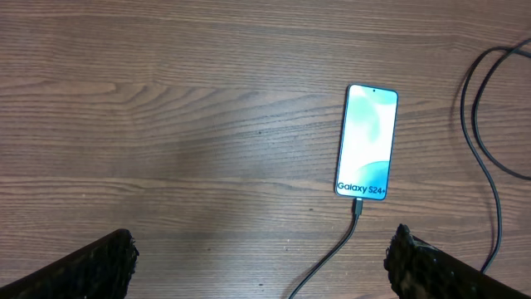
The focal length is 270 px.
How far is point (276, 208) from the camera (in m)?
0.375
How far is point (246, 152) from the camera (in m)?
0.371
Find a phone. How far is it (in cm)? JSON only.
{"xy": [363, 161], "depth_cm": 38.1}
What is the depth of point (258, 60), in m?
0.375
